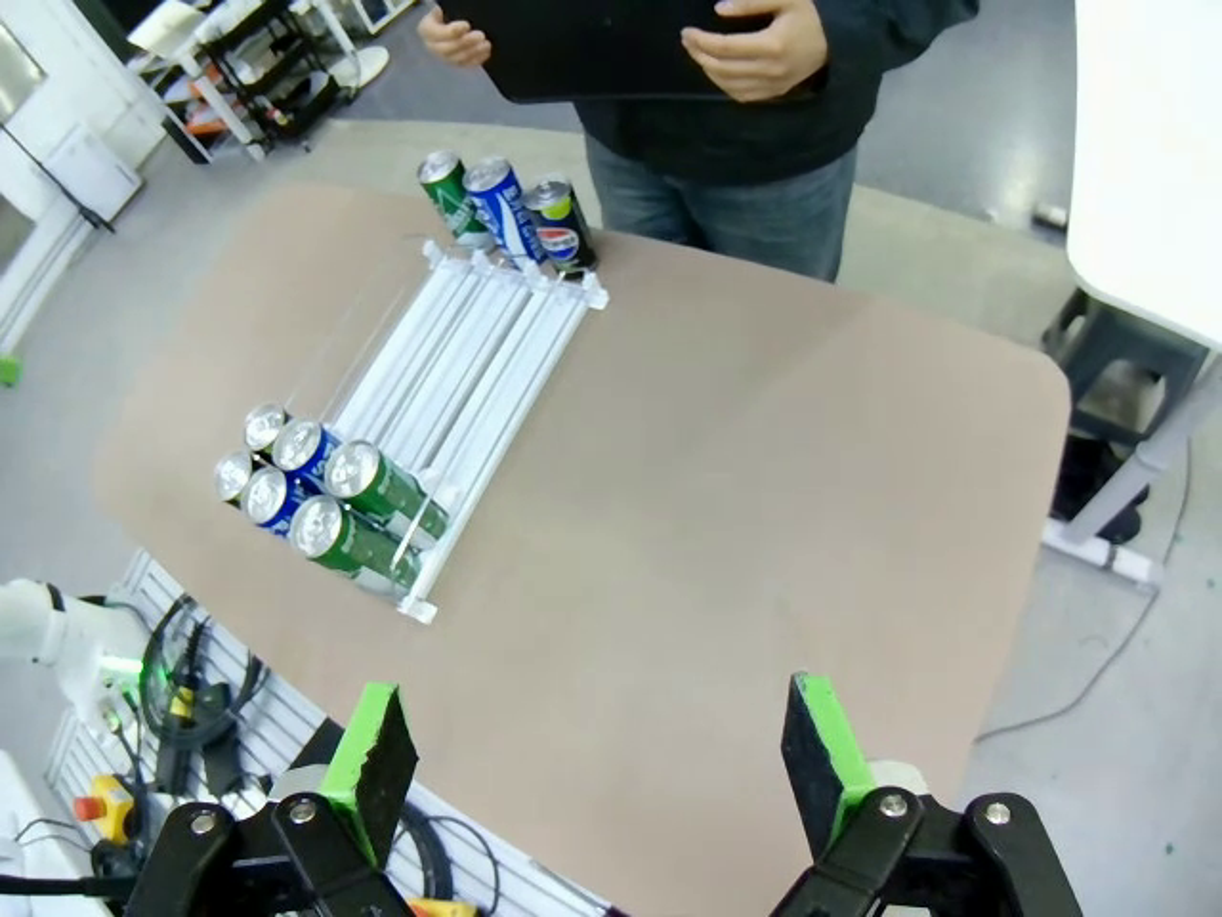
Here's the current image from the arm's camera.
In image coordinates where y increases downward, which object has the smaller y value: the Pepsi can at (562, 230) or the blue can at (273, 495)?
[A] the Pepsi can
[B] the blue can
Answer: A
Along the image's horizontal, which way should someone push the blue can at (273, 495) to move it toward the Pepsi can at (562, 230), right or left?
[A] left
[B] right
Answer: B
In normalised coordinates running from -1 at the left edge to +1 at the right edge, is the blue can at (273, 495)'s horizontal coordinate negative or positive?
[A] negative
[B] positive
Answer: A
